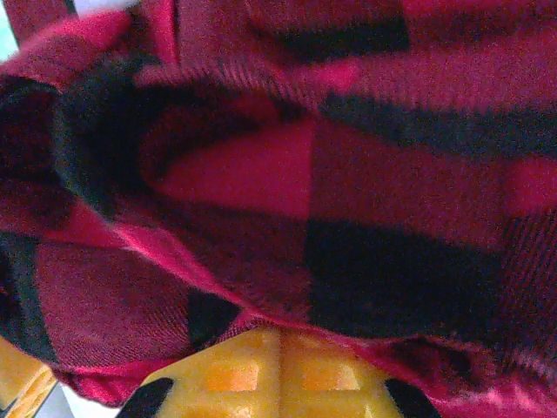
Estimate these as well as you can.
Checking pixel <112, 353> against pixel <177, 367>, the farther from the camera turns out to be pixel <112, 353>.
From the camera, pixel <162, 339> is more distant than pixel <204, 392> by 2.7 cm.
In camera coordinates, pixel <206, 381> has a depth of 6.9 cm.
The estimated depth of pixel <144, 303> from the camera is 8.9 cm.
Looking through the camera, pixel <189, 347> is about 8.7 cm away.
